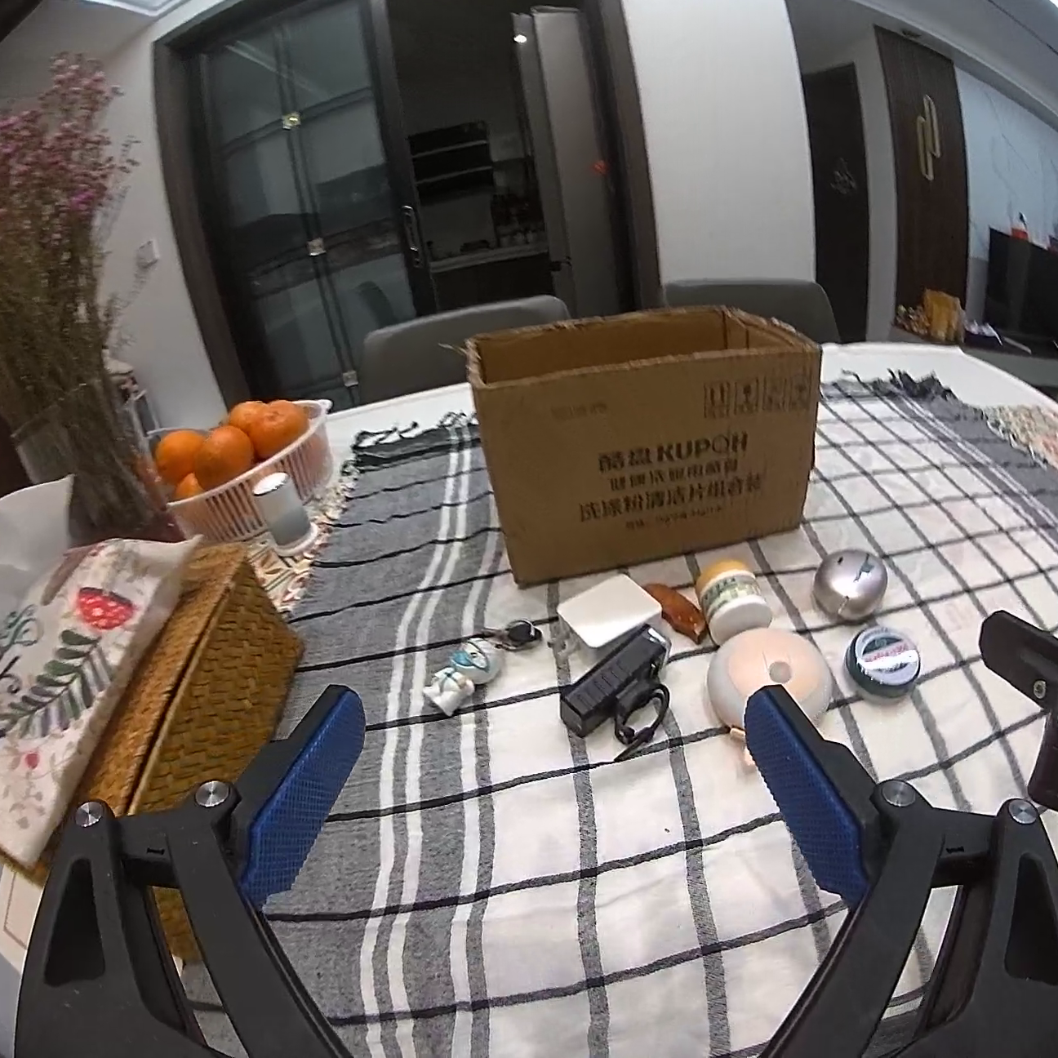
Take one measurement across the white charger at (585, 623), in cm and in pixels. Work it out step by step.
Actual size ~ 6.8 cm
Edge pixels: (551, 641), (647, 592)
Size in the image = sqrt((647 - 551)**2 + (641 - 592)**2) = 108 px
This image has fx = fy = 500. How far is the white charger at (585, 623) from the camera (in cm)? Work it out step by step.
Distance from the camera = focal length * actual size / size in the image = 500 * 6.8 / 108 = 31.5 cm
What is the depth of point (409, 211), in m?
1.27
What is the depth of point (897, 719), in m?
0.23
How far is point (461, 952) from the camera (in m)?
0.17
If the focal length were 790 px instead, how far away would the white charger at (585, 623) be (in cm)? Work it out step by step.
Distance from the camera = focal length * actual size / size in the image = 790 * 6.8 / 108 = 49.7 cm
